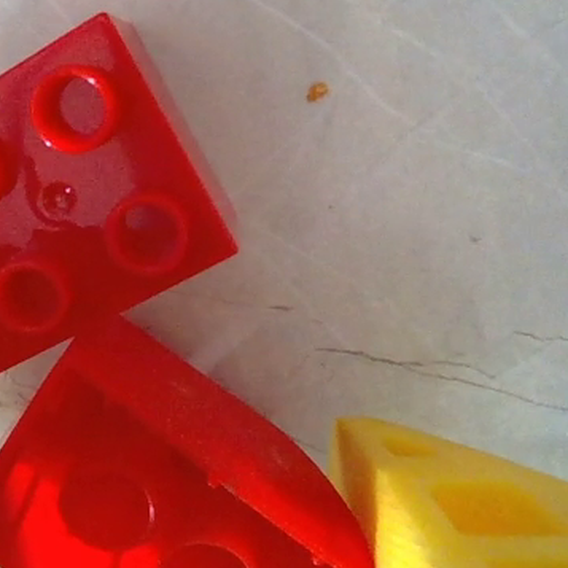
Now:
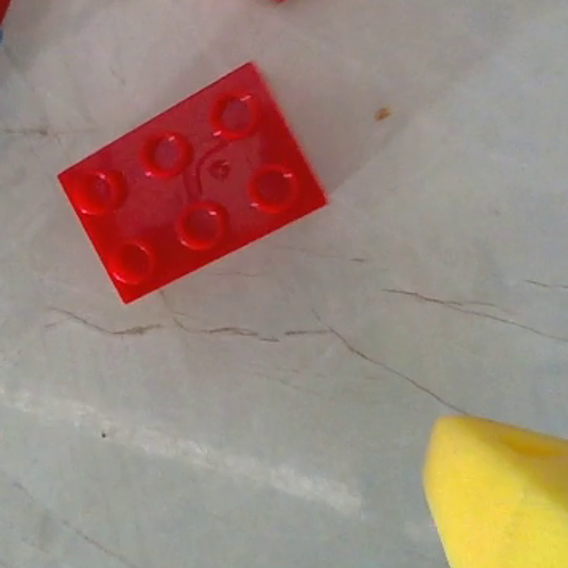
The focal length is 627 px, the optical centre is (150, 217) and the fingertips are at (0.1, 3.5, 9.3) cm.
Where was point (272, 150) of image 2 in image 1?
[144, 164]
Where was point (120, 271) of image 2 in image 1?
out of view
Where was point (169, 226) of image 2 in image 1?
out of view
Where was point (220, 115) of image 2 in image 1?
[54, 107]
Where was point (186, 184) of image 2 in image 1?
[4, 226]
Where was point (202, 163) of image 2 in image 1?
[29, 189]
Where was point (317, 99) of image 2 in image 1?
[218, 69]
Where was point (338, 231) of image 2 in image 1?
[252, 268]
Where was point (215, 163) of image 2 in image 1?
[50, 188]
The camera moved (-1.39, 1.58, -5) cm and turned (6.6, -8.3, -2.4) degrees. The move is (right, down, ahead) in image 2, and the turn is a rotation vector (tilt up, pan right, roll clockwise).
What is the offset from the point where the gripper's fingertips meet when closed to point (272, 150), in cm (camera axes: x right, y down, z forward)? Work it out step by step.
Same point in image 1: (144, 164)
Lens distortion: small
Without the rotation = (144, 164) rotated by (-6.6, 8.3, 2.4) degrees = (236, 238)
Shift in y = 238 - 150 = 88 px
Pixels from centre = 238 - 217 = 21 px
Depth = (focal length × move down - pixels from centre × move ahead) / shift = (627 × 1.58 - 21 × (-5)) / 88 = (990.66 - (-105)) / 88 = 1095.66 / 88 = 12.5 cm
Right of the camera = (x - centre x) × depth / focal length = (272 - 150) × 12.5 / 627 = 2.4 cm
Down from the camera = (y - centre y) × depth / focal length = (150 - 217) × 12.5 / 627 = -1.3 cm
Offset = (right, down, depth) - fingertips = (2.4, -1.3, 12.5) - (0.1, 3.5, 9.3) = (2.3, -4.8, 3.2) cm
If I closed now, would that point be between the fingertips? no
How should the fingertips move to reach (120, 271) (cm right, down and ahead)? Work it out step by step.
Same point in image 1: out of view, so can't triangulate
Depth ≈ 12.9 cm
Right of the camera = (x - centre x) × depth / focal length = (120 - 150) × 12.9 / 627 = -0.6 cm
Down from the camera = (y - centre y) × depth / focal length = (271 - 217) × 12.9 / 627 = 1.1 cm
Offset = (right, down, depth) - fingertips = (-0.6, 1.1, 12.9) - (0.1, 3.5, 9.3) = (-0.7, -2.4, 3.6) cm
If I closed now, would that point be between the fingertips? no
